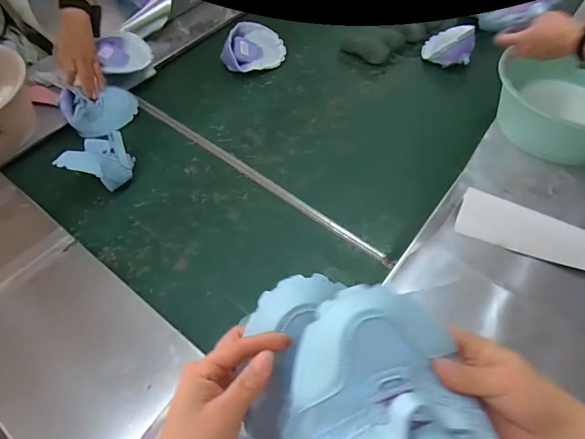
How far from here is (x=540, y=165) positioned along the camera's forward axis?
0.819 meters

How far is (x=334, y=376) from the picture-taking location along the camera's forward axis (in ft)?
0.910

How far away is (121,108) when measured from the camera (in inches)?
36.06

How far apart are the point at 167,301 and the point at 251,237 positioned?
0.605 feet

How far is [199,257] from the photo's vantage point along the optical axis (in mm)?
725

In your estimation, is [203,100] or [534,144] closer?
[534,144]

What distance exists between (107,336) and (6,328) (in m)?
0.155

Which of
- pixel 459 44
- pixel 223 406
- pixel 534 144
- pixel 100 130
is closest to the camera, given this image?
pixel 223 406

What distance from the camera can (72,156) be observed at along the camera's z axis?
739 millimetres

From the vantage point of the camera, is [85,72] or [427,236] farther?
[85,72]

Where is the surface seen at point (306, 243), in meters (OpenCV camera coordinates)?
(0.026, 0.043, 0.722)

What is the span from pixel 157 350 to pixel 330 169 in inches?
19.36

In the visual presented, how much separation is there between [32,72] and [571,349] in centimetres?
123.5

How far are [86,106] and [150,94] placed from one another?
16.4cm

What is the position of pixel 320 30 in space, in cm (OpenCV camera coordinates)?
(7.8, -53.7, 112.9)

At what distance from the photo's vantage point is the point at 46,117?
90.9cm

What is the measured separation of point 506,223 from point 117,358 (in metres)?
0.671

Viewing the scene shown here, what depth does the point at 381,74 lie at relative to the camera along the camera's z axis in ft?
3.354

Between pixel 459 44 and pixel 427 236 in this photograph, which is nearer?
pixel 427 236

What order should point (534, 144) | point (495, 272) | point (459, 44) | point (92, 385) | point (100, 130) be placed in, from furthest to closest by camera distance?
point (459, 44) > point (100, 130) > point (534, 144) > point (495, 272) > point (92, 385)

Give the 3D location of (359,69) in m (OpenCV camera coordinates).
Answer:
(0.174, -0.387, 1.028)

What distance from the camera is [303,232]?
73.5 centimetres

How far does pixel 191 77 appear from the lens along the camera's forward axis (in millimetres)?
1024
